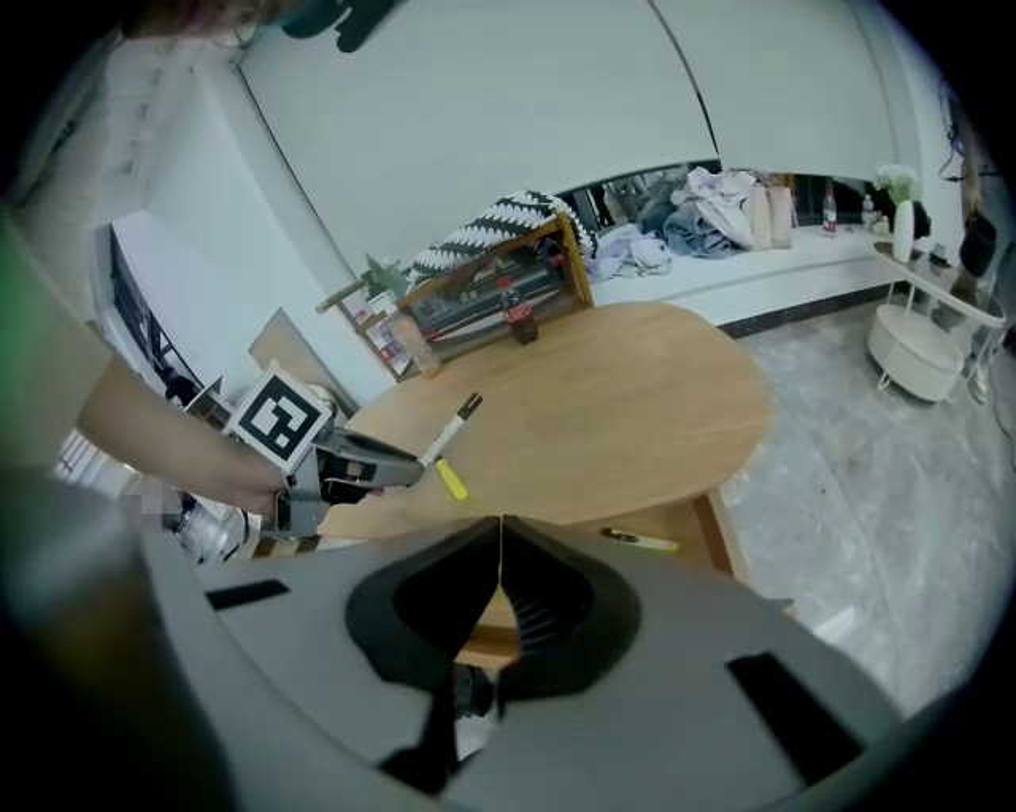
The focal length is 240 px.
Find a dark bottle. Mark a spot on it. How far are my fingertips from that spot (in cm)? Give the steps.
Where the fingertips would meet: at (488, 518), depth: about 10.7 cm
Dark bottle: at (516, 308), depth: about 50.5 cm
Forward = object depth - fingertip depth = 50.5 - 10.7 = 39.8 cm
Right of the fingertips: about 3.6 cm
Down from the fingertips: about -26.4 cm
Straight-line distance = sqrt(forward^2 + right^2 + down^2) = sqrt(39.8^2 + 3.6^2 + (-26.4)^2) = 47.9 cm
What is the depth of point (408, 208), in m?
0.81
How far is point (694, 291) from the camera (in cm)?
72.6
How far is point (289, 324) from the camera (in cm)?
101.0
